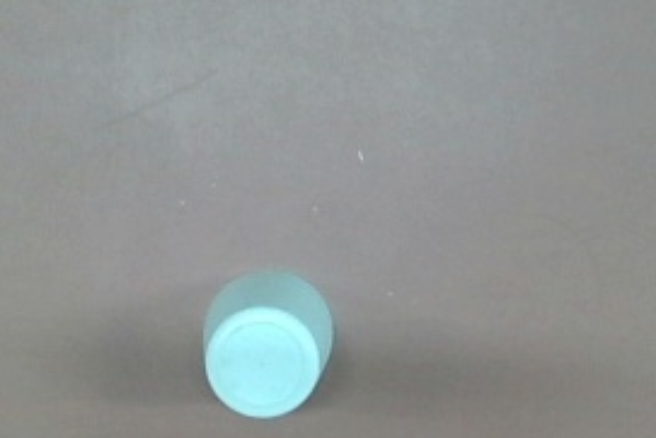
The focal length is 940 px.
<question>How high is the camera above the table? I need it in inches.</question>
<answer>21</answer>
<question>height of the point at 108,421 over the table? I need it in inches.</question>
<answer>0</answer>
